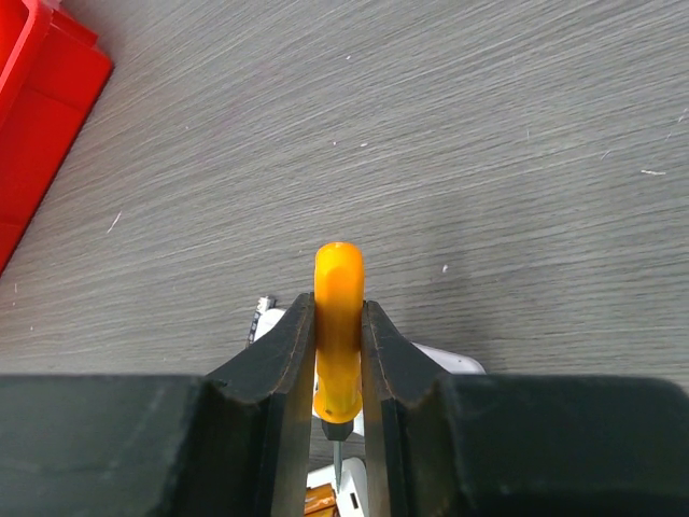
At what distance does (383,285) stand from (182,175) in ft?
0.667

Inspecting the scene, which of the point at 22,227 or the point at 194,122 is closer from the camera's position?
the point at 194,122

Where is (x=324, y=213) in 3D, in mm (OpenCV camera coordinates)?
(-13, -27, 256)

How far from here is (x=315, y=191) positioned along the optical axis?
26.3cm

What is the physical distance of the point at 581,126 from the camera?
0.623 ft

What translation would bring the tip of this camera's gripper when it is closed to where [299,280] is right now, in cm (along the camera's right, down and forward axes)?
(-2.5, -0.4, 10.7)

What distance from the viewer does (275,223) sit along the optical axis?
10.84 inches

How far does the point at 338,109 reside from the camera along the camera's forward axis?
265 mm

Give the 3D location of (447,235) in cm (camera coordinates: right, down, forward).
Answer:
(5.1, -1.1, 21.4)

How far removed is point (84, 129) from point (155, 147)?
0.444 feet

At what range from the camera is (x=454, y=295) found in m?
0.206

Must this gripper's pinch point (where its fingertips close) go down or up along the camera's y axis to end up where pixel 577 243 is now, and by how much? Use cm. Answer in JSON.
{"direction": "up", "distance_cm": 2.4}

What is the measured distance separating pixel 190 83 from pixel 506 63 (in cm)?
25.9

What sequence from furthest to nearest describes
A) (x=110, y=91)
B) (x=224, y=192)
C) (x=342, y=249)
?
(x=110, y=91), (x=224, y=192), (x=342, y=249)

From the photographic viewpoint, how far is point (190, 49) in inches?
14.26

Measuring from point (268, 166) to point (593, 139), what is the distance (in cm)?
19.3

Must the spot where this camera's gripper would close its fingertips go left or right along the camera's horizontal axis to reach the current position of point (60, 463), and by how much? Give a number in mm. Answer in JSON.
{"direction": "left", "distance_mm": 18}

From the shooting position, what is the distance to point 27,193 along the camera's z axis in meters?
0.438

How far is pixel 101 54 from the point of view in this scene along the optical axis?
409mm

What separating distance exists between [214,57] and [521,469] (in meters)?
0.378

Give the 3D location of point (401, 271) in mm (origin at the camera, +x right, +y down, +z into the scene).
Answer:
(29, 7, 224)

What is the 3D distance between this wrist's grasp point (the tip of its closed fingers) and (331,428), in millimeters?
42

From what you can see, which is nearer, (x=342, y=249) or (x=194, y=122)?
(x=342, y=249)

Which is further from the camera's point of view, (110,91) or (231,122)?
(110,91)

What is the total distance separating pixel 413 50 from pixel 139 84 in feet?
0.929

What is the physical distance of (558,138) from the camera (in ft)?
0.637

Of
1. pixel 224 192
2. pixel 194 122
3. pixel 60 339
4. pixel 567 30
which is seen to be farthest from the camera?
pixel 60 339
